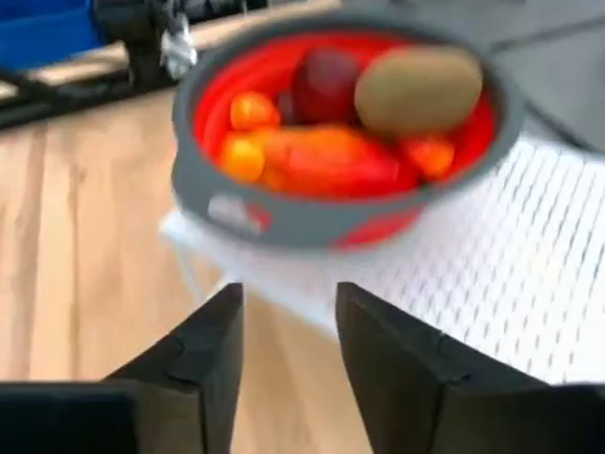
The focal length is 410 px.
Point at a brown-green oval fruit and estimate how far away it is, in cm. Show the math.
Position in the image: (419, 87)
Edges: (355, 95), (482, 85)
Apparent span = sqrt((482 - 355)^2 + (95 - 85)^2) = 127 px
Physical span ≈ 6.9 cm
Depth = focal length * physical span / apparent span = 410 * 6.9 / 127 = 22.3 cm
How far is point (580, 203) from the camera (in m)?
0.266
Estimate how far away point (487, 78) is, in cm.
23.8
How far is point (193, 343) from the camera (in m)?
0.071
